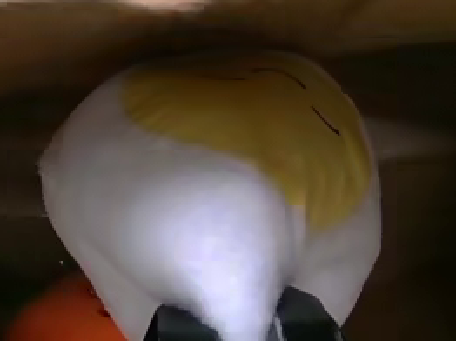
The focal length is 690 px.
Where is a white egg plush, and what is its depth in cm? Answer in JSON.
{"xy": [211, 181], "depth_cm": 8.8}
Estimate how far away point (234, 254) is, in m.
0.082
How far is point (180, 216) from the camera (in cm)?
8.7
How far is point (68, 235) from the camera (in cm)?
10.8
